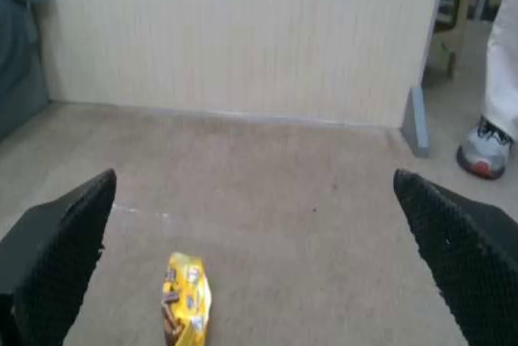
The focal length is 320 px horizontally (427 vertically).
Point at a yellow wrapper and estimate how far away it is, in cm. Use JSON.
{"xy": [186, 302], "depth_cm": 51.4}
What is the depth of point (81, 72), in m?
1.121
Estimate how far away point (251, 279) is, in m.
0.564
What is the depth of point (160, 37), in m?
1.004
